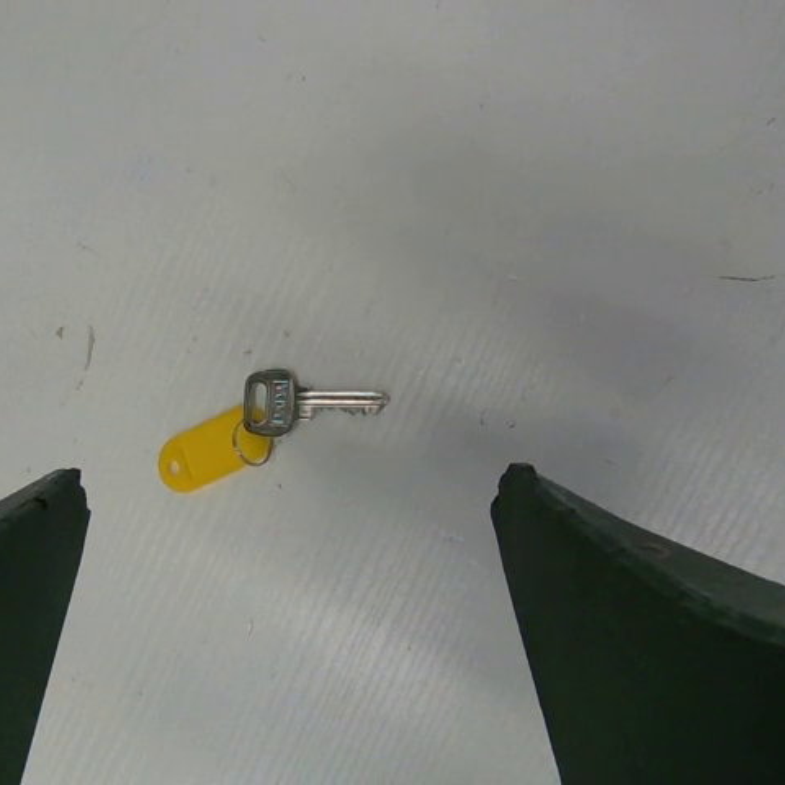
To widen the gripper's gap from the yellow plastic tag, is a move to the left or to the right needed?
right

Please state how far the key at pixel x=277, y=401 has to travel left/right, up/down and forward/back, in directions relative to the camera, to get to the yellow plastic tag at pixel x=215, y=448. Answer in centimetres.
left 2.4 cm, then down 1.8 cm, then forward 1.0 cm

